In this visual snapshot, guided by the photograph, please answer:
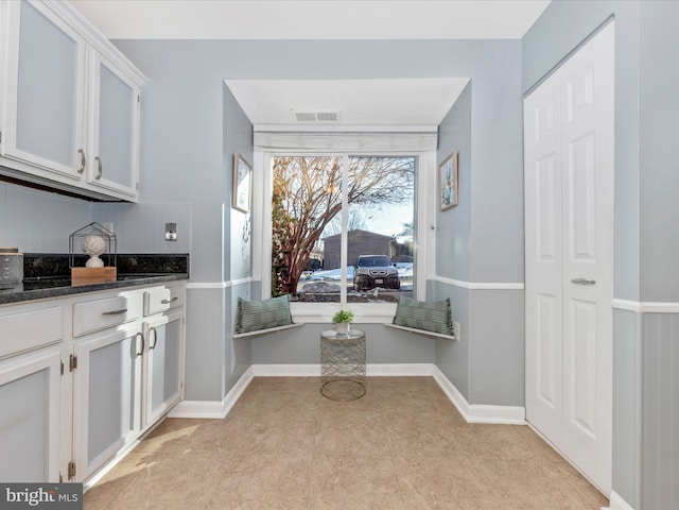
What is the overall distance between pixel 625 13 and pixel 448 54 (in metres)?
1.09

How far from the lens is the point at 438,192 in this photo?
304 centimetres

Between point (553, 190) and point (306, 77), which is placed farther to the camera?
point (306, 77)

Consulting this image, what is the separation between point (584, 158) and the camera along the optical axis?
1.73 m

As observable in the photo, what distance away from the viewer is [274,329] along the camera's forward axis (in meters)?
2.79

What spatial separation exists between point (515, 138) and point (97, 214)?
2880mm

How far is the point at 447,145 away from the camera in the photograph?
286 cm

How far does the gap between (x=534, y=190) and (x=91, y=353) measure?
2.54 meters

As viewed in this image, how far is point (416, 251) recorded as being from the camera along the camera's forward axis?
329 centimetres

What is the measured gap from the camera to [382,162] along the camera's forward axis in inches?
130

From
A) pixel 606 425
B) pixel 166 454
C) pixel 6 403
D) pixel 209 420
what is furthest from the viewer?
pixel 209 420

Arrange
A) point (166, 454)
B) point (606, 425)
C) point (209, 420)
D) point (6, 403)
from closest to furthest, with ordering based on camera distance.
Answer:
point (6, 403), point (606, 425), point (166, 454), point (209, 420)

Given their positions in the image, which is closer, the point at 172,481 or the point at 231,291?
the point at 172,481

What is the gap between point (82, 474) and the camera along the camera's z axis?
1.45 m

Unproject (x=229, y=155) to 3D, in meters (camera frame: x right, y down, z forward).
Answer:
(-0.80, -0.72, 2.51)

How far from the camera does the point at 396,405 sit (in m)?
2.54

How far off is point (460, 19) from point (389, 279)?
208cm

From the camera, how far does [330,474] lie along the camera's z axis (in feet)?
5.72

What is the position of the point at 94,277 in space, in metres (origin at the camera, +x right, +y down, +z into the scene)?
(-1.36, 0.13, 1.93)

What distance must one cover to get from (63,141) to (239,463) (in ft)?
6.09

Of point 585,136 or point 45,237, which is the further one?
point 45,237

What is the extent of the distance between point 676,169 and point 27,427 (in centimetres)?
261

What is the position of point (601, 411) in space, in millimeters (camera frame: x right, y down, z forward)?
(1209, 723, 1604)
